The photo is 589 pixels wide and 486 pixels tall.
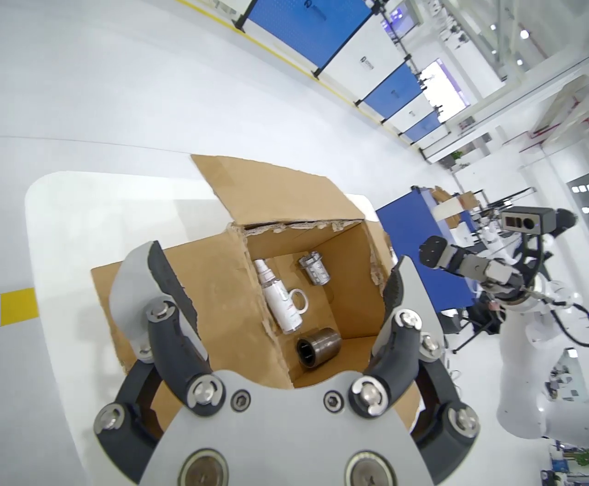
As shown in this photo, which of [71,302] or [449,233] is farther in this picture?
[449,233]

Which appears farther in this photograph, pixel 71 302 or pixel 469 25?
pixel 469 25

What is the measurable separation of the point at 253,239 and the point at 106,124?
4.048ft

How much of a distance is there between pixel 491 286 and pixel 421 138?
22.930 feet

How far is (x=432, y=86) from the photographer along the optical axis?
471.9 cm

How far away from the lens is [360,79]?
367.2 cm

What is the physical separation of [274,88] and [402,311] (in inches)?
112.43

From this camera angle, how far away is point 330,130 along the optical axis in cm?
292.8

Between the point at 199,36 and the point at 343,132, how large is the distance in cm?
223.3

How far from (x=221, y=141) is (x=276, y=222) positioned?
57.41 inches

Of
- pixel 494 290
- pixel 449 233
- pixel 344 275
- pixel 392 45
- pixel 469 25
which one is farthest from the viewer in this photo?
pixel 469 25

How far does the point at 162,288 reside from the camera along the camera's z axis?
8.7 centimetres

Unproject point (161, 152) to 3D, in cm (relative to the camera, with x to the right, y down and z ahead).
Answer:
(-66.3, -51.0, 114.0)

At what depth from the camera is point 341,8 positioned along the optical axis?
2.537 m

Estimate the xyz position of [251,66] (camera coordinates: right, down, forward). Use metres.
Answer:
(-0.352, -1.859, 2.172)

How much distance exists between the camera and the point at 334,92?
373.0 centimetres

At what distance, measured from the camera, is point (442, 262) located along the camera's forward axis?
0.377 metres

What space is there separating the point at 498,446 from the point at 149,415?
15.711 feet

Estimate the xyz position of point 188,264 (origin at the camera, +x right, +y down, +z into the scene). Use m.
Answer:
(-0.086, 0.015, 0.191)

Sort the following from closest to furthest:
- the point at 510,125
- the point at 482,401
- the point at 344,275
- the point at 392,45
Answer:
the point at 344,275 < the point at 482,401 < the point at 392,45 < the point at 510,125

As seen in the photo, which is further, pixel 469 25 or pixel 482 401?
pixel 469 25

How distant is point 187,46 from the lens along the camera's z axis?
1601mm

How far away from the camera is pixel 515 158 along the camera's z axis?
16.629 ft
